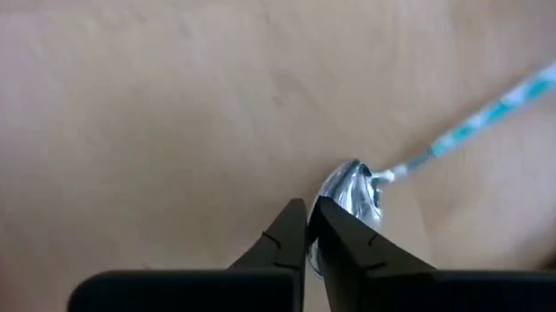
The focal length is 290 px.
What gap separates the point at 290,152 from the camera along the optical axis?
0.104 meters

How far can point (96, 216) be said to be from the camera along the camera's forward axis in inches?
3.56

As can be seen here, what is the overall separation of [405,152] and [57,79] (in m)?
0.123

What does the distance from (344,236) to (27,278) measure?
94 millimetres

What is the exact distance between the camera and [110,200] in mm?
91

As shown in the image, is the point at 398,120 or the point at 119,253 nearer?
the point at 119,253

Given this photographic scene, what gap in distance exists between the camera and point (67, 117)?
8.6cm

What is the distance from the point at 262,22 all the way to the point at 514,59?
12.3 centimetres

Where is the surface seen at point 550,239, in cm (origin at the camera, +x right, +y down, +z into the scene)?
(14.9, 4.6, 15.6)

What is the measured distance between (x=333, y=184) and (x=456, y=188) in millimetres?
62

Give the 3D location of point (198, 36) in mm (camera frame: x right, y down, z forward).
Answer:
(-26, -39, 95)

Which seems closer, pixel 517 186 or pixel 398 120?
pixel 398 120

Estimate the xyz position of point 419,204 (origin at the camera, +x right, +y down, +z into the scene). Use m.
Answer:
(0.060, 0.021, 0.123)

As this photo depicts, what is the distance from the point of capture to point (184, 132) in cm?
9.6

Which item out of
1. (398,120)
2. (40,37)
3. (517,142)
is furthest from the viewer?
(517,142)

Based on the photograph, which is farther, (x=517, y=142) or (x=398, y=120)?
(x=517, y=142)

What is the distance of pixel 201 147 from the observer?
0.098 meters

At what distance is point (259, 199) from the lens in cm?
10.4

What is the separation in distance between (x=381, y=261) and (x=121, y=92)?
86 millimetres

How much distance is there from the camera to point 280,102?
10.4 centimetres

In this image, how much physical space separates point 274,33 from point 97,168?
0.239 feet

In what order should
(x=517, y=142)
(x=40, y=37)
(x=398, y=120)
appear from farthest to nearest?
1. (x=517, y=142)
2. (x=398, y=120)
3. (x=40, y=37)

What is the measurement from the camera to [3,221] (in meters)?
0.083
